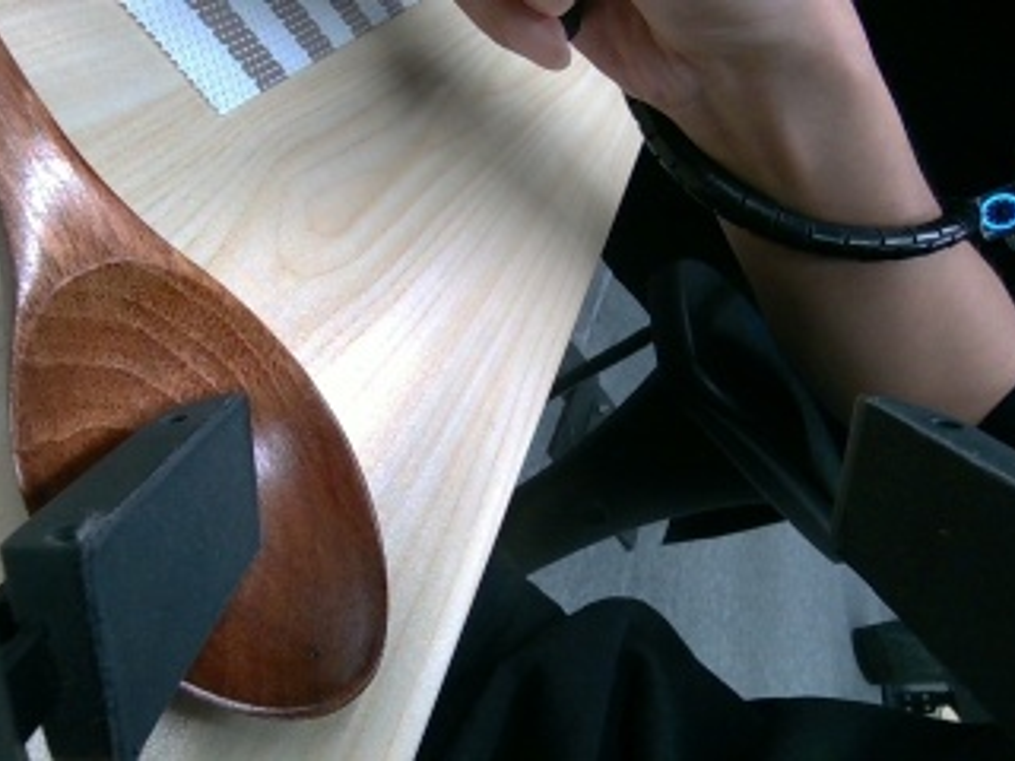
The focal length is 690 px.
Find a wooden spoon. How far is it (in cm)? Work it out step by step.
Position in the image: (137, 340)
Edges: (13, 438), (200, 271)
Apparent span = sqrt((200 - 13)**2 + (438 - 271)**2) = 251 px
Physical span ~ 2.8 cm
Depth = focal length * physical span / apparent span = 690 * 2.8 / 251 = 7.7 cm
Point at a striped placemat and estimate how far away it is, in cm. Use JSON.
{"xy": [239, 42], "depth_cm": 14.1}
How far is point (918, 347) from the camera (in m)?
0.25
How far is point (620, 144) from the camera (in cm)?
29.5
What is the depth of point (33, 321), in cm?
7.1
